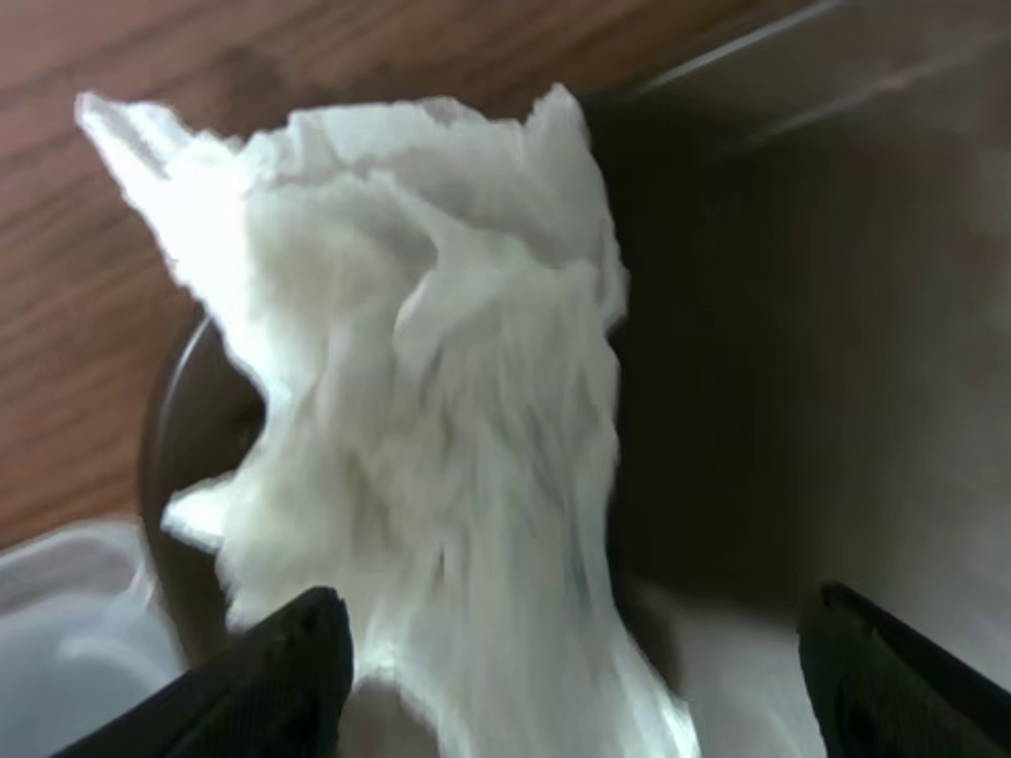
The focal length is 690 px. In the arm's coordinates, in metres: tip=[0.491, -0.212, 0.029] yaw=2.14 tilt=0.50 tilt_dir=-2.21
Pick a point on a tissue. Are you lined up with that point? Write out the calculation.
Tissue: pixel (388, 241)
Spot straight below the gripper: (580, 594)
Error right in the image ≈ -0.028 m
Error up in the image ≈ 0.055 m
Image right, in the arm's axes = (cos(yaw), sin(yaw)) = (cos(2.14), sin(2.14)) = (-0.539, 0.842)
Image up, in the arm's axes = (-sin(yaw), cos(yaw)) = (-0.842, -0.539)
Move = error right × image right + error up × image up = -0.028 × (-0.539, 0.842) + 0.055 × (-0.842, -0.539) = (-0.031, -0.053) m
New position = tip + move = (0.491, -0.212) + (-0.031, -0.053) = (0.460, -0.265) m
Length of the move = √((-0.031)² + (-0.053)²) = 0.061 m
Lined up (within 0.02 m)? 0.061 ≥ 0.02, so no
